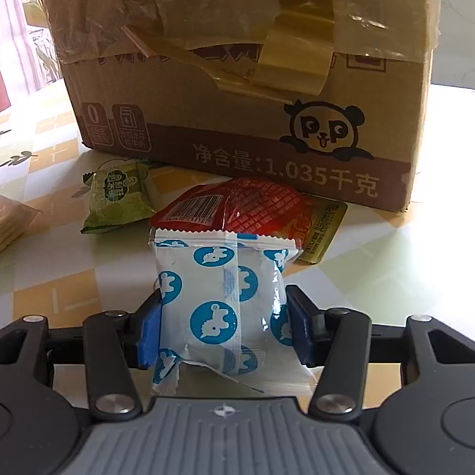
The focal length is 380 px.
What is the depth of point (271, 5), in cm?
17.4
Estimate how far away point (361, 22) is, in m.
0.158
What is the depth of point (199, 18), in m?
0.199
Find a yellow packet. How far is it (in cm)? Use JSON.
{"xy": [323, 234], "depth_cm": 20.8}
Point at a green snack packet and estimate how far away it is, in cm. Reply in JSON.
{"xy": [120, 194], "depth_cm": 24.2}
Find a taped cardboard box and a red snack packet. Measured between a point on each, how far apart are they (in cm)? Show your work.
Taped cardboard box: at (243, 23), depth: about 18.8 cm
Red snack packet: at (243, 207), depth: about 21.1 cm
Offset in the image plane: about 10.0 cm
Depth offset = 21.1 - 18.8 = 2.3 cm
Total distance = sqrt(offset in the image plane^2 + depth offset^2) = sqrt(10.0^2 + 2.3^2) = 10.3 cm
